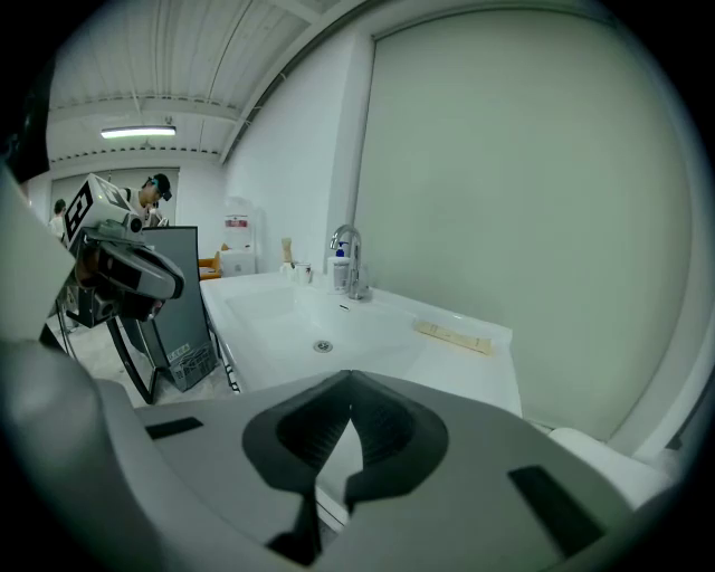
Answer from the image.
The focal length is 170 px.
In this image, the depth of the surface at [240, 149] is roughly 164 centimeters.
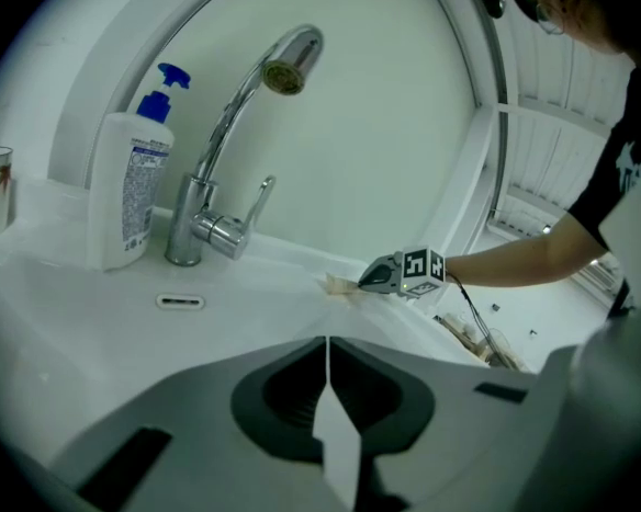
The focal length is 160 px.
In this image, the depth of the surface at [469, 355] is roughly 30 centimeters.
